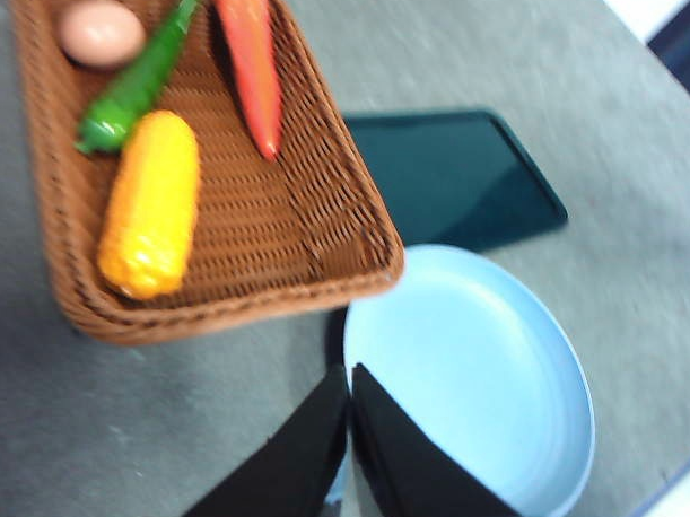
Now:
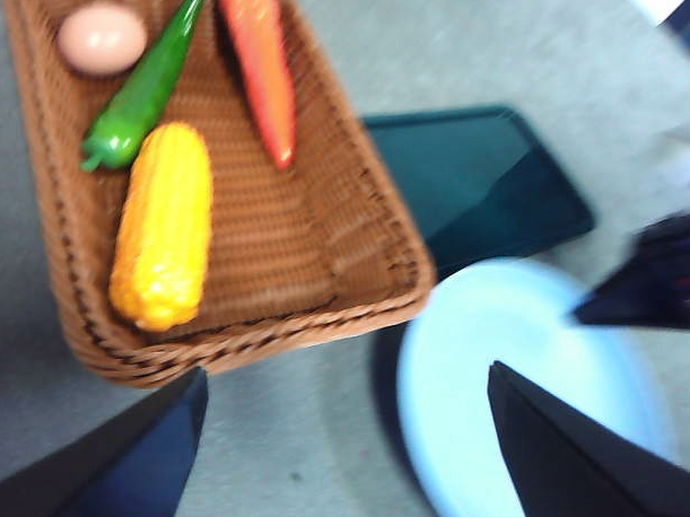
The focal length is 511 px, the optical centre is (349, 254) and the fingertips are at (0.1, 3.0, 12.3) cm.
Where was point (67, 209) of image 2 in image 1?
[62, 183]
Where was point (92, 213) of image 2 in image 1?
[84, 191]
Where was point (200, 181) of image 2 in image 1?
[187, 165]
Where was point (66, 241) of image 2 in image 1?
[59, 211]
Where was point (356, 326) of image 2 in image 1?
[328, 298]
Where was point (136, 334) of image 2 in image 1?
[121, 301]
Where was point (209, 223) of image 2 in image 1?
[195, 204]
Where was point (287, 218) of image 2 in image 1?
[271, 205]
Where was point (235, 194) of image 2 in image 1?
[223, 181]
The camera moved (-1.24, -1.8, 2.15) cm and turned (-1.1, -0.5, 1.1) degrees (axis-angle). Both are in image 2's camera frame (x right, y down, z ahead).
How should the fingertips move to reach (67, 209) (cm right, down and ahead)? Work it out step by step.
In image 1: (62, 183)
Lens distortion: small
Without the rotation = (62, 183) rotated by (1.1, 0.5, -1.1) degrees = (66, 179)
Shift in y = 179 − 209 = -30 px
Pixels from centre = 179 − 254 = -75 px
Depth = (focal length × move down − pixels from centre × move ahead) ÷ shift = (511 × (-1.8) − (-75) × 2.15) ÷ (-30) = (-919.8 − (-161.25)) ÷ (-30) = -758.55 ÷ (-30) = 25.3 cm
Right of the camera = (x − centre x) × depth ÷ focal length = (67 − 349) × 25.3 ÷ 511 = -14.0 cm
Down from the camera = (y − centre y) × depth ÷ focal length = (209 − 254) × 25.3 ÷ 511 = -2.2 cm
From the fingertips = (right, down, depth) − fingertips = (-14.0, -2.2, 25.3) − (0.1, 3.0, 12.3) = (-14.1, -5.2, 13.0) cm
Between the fingers? no
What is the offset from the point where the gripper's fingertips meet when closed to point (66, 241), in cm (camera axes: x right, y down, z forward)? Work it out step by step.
In image 1: (59, 211)
Lens distortion: small
Without the rotation = (59, 211) rotated by (1.1, 0.5, -1.1) degrees = (64, 207)
Shift in y = 207 − 241 = -34 px
Pixels from centre = 207 − 254 = -47 px
Depth = (focal length × move down − pixels from centre × move ahead) ÷ shift = (511 × (-1.8) − (-47) × 2.15) ÷ (-34) = (-919.8 − (-101.05)) ÷ (-34) = -818.75 ÷ (-34) = 24.1 cm
Right of the camera = (x − centre x) × depth ÷ focal length = (66 − 349) × 24.1 ÷ 511 = -13.3 cm
Down from the camera = (y − centre y) × depth ÷ focal length = (241 − 254) × 24.1 ÷ 511 = -0.6 cm
From the fingertips = (right, down, depth) − fingertips = (-13.3, -0.6, 24.1) − (0.1, 3.0, 12.3) = (-13.4, -3.6, 11.8) cm
Between the fingers? no
